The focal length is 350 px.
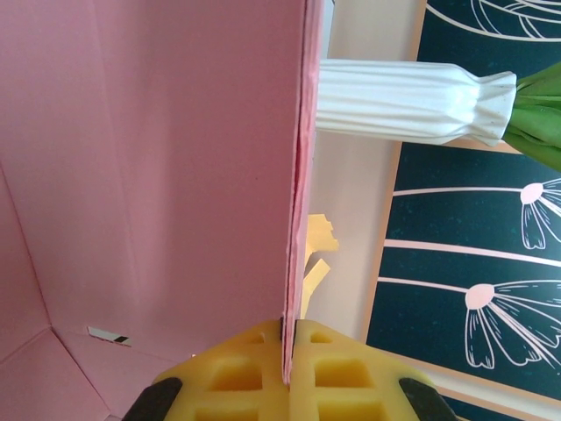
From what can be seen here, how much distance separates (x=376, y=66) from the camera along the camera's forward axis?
0.842 feet

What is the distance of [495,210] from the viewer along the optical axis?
449 mm

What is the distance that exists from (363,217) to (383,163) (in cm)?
8.1

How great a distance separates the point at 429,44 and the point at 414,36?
0.022 metres

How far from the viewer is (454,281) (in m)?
0.475

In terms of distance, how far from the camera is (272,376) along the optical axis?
2.52 inches

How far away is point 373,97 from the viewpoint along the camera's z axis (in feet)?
0.831

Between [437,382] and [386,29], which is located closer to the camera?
[386,29]

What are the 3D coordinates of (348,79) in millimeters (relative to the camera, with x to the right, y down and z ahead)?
(51, -101, 260)

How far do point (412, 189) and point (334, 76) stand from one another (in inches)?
10.48

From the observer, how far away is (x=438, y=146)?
461 millimetres

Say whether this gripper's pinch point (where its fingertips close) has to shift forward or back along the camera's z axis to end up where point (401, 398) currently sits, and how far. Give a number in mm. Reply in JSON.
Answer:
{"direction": "back", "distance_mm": 37}

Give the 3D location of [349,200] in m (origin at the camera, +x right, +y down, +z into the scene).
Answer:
(0.100, -0.020, 0.505)

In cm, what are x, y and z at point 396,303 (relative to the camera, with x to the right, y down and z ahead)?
(17.0, 13.1, 50.4)

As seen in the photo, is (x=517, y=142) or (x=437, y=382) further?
(x=437, y=382)

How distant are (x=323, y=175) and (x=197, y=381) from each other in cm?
46.3

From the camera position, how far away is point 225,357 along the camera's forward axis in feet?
0.232

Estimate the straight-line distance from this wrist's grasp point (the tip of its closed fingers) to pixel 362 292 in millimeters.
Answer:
448

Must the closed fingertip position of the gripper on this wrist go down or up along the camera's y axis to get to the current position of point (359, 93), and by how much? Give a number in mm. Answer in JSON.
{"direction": "up", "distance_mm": 124}

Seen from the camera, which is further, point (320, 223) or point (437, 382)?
point (437, 382)

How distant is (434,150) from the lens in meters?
0.463

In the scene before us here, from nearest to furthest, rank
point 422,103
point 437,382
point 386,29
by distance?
point 422,103 < point 386,29 < point 437,382

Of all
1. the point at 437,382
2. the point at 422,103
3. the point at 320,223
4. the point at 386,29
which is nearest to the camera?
the point at 422,103

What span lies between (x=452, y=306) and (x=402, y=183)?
0.185 metres

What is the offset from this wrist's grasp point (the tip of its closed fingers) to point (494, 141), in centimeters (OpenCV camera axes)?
(15.2, -8.7, 15.4)

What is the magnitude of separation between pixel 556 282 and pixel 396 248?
0.198m

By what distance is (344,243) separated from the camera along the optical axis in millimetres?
515
